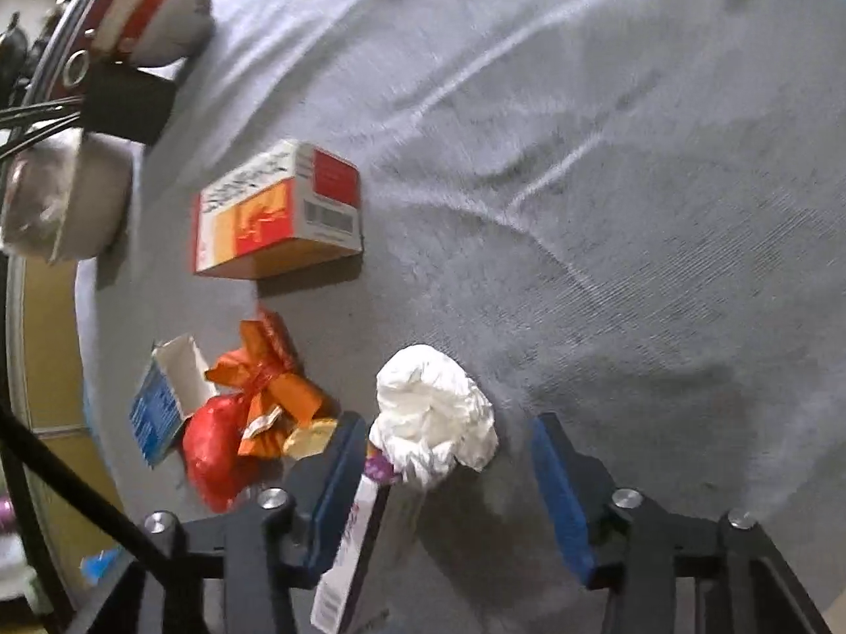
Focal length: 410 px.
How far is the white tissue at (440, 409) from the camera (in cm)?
14.1
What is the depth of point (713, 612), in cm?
4.9
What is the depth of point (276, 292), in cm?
21.6
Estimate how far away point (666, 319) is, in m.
0.13
